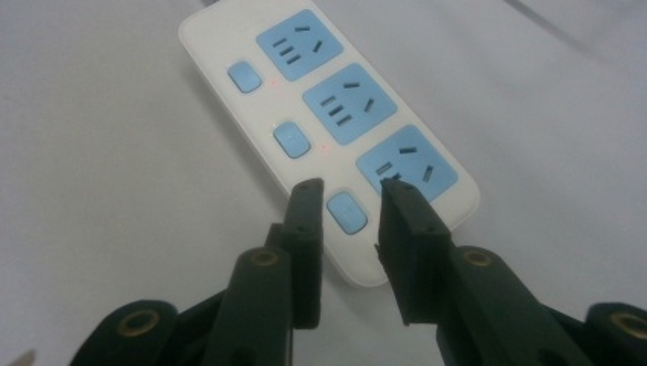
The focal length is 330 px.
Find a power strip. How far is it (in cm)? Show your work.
Pixel: (327, 122)
Edge pixels: (266, 165), (380, 76)
Size in pixels = √((380 - 266)² + (165 - 76)²) = 145 px
True size ≈ 7.1 cm
Depth = focal length × true size / size in pixels = 330 × 7.1 / 145 = 16.2 cm
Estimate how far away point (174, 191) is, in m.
0.176
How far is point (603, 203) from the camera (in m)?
0.175
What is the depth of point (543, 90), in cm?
19.6
